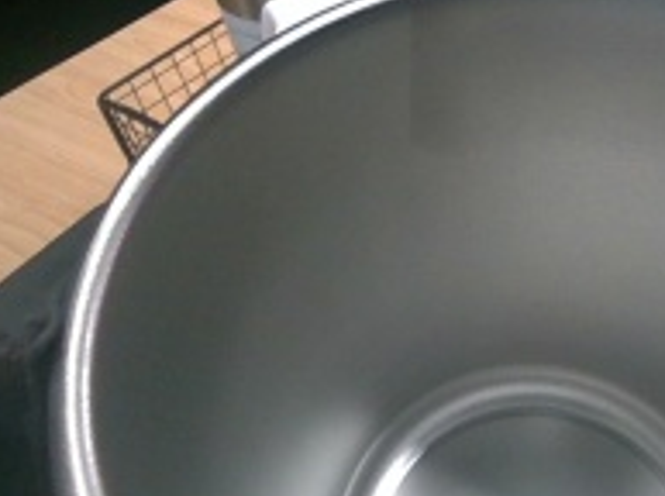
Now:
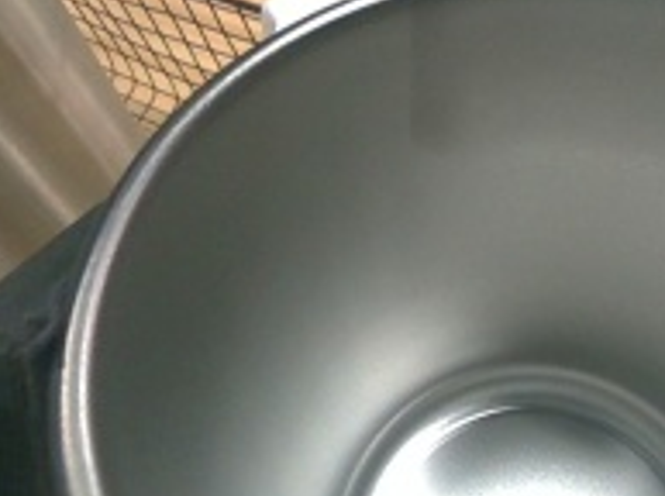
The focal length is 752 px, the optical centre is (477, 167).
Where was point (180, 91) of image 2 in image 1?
hidden
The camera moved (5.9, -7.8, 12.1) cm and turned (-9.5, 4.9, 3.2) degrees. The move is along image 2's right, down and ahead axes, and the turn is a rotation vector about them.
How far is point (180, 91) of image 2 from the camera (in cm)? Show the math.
In image 1: hidden, so can't triangulate
Estimated depth ≈ 32.8 cm
